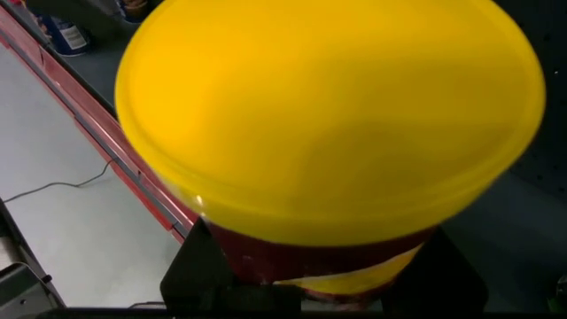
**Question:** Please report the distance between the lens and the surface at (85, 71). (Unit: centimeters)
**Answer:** Roughly 46.5cm from the viewpoint.

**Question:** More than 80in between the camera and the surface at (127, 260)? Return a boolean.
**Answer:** false

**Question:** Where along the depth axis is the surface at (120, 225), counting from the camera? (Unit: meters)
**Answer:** 1.216m from the camera.

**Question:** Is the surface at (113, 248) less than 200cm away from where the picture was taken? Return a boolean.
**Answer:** true

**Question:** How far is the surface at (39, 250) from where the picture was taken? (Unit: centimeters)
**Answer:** Depth: 118.3cm.

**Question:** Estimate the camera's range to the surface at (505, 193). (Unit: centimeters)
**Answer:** Around 34.3cm.

